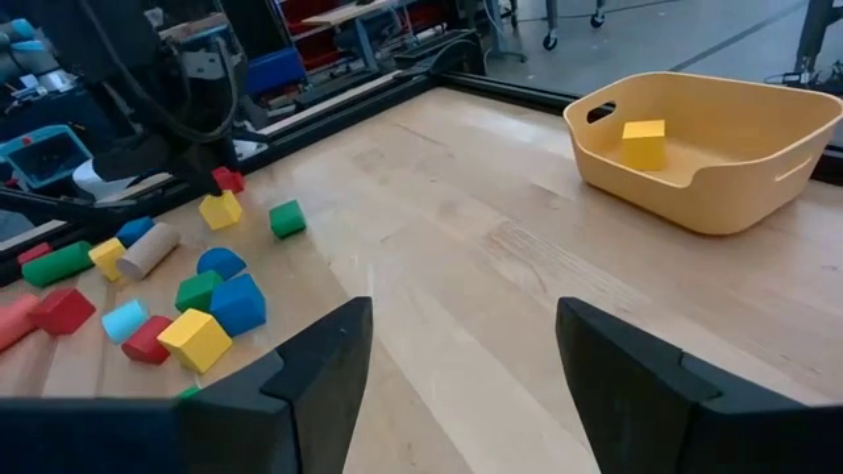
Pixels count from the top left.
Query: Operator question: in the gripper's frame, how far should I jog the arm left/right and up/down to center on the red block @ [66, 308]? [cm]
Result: It's 33.0cm to the left and 13.6cm down in the gripper's frame.
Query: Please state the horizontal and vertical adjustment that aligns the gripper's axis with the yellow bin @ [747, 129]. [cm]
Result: You'd go 21.9cm to the right and 2.2cm up.
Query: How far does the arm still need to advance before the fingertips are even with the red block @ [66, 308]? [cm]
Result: 23.7cm forward.
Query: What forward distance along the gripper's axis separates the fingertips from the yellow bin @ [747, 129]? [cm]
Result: That'd be 21.5cm.
